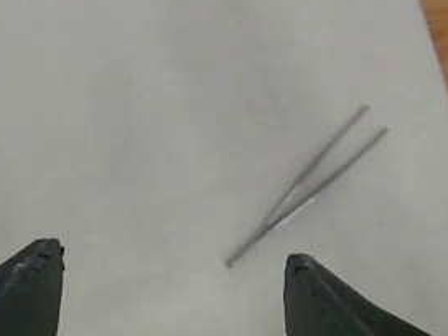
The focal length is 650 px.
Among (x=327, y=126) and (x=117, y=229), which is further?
(x=327, y=126)

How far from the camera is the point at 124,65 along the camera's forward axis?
40.3cm

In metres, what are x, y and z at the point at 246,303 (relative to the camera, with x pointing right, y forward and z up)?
(0.013, 0.406, -0.086)

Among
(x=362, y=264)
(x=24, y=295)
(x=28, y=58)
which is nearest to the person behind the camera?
(x=24, y=295)

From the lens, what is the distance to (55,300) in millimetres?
143

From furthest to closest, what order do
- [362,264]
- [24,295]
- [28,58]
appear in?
[362,264] > [28,58] > [24,295]

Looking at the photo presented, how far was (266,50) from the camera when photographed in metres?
0.423

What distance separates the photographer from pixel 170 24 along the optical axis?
411mm

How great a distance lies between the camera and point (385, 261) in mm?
428

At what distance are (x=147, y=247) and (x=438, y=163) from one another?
20.3cm

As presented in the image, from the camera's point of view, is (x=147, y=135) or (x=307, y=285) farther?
(x=147, y=135)

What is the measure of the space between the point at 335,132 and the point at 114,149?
0.144 metres

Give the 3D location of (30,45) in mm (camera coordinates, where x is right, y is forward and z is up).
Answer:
(-120, 391, 76)

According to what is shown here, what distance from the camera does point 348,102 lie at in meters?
0.432

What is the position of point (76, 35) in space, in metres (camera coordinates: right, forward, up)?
(-0.092, 0.398, 0.083)

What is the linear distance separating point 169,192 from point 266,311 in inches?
3.84

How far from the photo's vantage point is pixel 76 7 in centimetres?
39.9

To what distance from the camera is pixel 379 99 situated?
17.21 inches

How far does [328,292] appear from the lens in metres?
0.115

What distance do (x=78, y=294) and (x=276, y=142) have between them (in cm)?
15.7

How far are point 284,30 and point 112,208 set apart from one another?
161 mm

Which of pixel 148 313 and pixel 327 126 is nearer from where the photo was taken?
pixel 148 313

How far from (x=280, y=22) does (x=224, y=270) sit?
0.165 m
